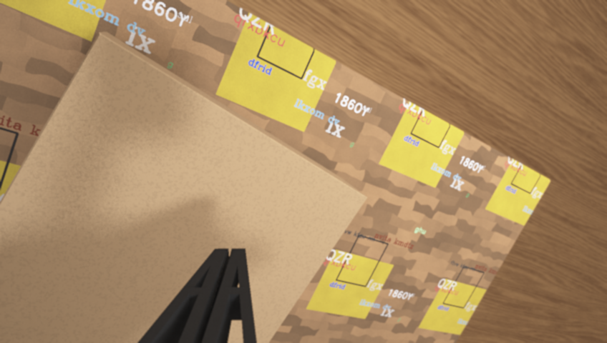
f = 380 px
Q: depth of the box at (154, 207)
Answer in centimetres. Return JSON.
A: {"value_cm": 23.2}
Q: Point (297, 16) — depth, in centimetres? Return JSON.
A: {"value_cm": 102.4}
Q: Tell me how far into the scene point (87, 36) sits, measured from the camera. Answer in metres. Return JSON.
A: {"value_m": 0.230}
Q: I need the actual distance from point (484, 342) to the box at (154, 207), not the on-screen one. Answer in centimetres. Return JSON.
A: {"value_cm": 207.8}
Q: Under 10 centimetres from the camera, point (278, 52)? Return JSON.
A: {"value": false}
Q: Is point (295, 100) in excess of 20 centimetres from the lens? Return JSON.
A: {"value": true}
